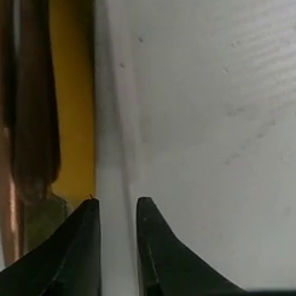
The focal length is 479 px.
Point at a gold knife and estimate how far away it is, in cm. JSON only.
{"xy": [70, 34], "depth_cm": 13.9}
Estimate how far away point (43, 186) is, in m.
0.166
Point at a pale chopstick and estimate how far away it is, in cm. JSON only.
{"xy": [112, 34], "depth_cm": 13.9}
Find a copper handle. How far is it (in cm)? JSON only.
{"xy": [4, 34], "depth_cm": 13.9}
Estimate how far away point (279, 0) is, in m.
0.131
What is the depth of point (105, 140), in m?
0.160
